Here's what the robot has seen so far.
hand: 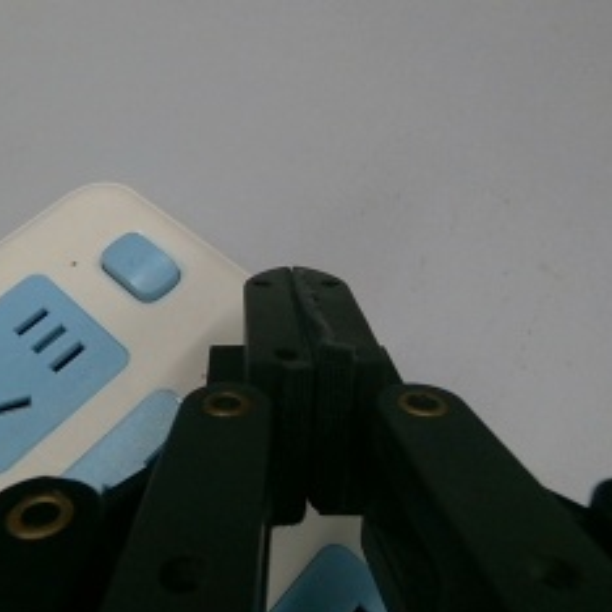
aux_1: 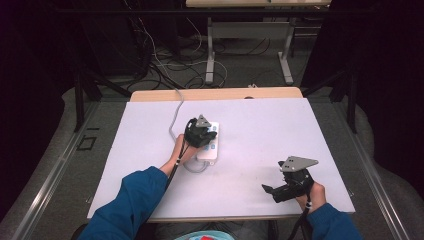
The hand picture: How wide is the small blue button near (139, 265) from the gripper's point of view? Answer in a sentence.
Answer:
The estimated width of the small blue button near (139, 265) is 0.4 inches.
